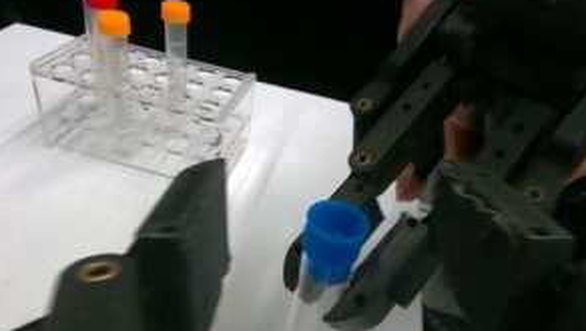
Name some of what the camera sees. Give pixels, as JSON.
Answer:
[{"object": "clear rack", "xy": [145, 105]}]

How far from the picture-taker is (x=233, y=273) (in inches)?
11.42

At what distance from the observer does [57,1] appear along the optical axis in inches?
48.49

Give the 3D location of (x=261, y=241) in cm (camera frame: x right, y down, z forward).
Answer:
(-2.3, 5.6, 31.7)

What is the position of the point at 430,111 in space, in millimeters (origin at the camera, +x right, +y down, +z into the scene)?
(50, -20, 160)

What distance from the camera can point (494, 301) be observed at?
74mm

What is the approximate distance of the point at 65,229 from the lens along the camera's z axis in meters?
0.296

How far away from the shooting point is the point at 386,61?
6.47 inches

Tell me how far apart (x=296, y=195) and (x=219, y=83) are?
0.111 metres

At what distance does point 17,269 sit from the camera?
0.872 ft

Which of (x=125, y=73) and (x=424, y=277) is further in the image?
(x=125, y=73)

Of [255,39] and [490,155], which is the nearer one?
[490,155]

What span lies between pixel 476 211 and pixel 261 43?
0.973 m

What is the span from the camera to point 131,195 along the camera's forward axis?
1.092 ft

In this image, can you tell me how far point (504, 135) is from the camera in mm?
133

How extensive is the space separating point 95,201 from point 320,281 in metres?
0.253

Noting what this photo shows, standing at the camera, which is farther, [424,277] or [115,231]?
[115,231]

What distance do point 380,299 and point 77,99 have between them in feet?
1.105
